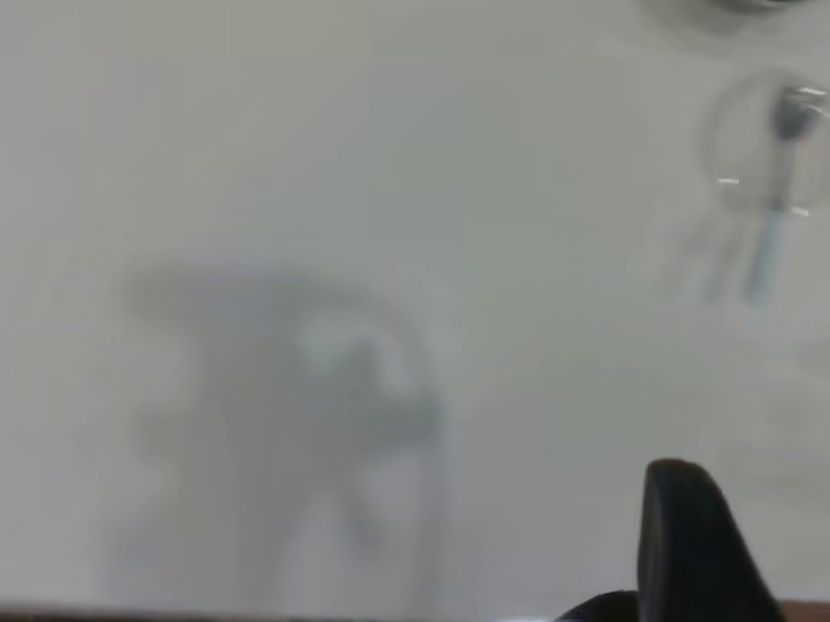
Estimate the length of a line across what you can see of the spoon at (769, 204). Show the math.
Real size ≈ 12.8 cm
Edges: (746, 284), (805, 86)
Apparent size = √((805 − 746)² + (284 − 86)²) = 207 px
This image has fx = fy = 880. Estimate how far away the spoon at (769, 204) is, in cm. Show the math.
Depth = focal length × real size / apparent size = 880 × 12.8 / 207 = 54.4 cm
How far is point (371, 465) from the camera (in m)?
0.51
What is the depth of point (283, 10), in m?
0.51
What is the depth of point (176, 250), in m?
0.50
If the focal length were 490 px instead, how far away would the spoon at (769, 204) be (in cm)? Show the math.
Depth = focal length × real size / apparent size = 490 × 12.8 / 207 = 30.3 cm
